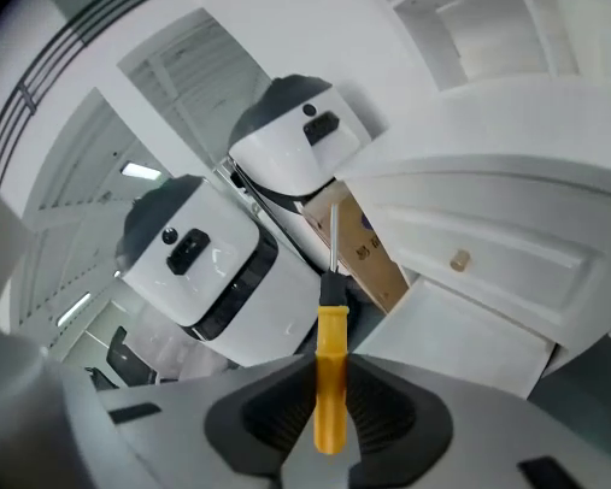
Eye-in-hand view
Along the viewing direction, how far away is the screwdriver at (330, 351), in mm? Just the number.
93
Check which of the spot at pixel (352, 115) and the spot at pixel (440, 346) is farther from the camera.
spot at pixel (352, 115)
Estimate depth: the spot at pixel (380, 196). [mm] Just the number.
265
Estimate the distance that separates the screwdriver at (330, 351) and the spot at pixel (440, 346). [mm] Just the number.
388
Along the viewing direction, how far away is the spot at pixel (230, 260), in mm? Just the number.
655
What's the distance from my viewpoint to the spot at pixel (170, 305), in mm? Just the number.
571
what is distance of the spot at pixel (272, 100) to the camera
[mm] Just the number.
585
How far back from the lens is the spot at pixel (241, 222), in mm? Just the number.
709
